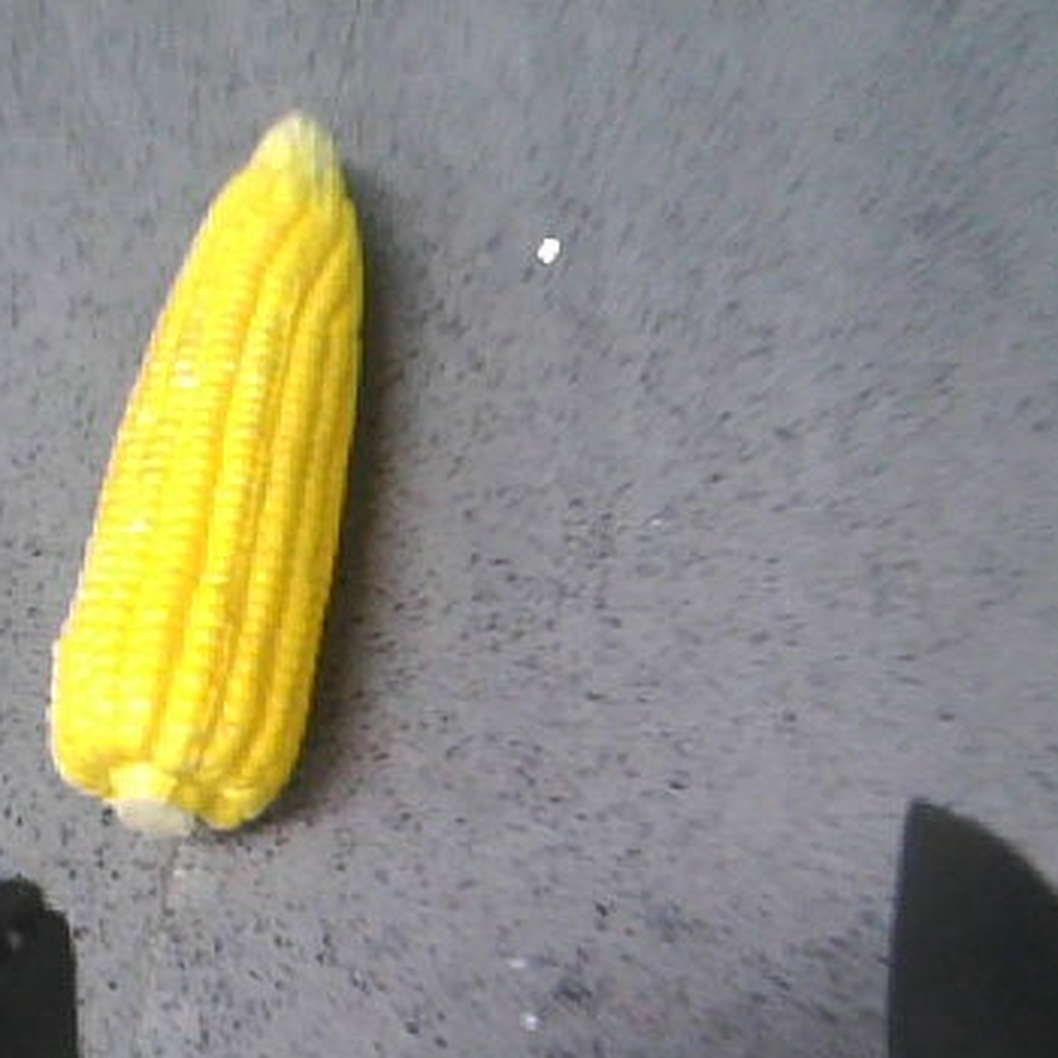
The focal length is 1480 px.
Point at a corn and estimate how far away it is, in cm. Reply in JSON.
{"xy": [185, 651], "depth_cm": 27.9}
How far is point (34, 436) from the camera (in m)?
0.367
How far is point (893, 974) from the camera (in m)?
0.118
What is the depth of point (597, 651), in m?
0.318
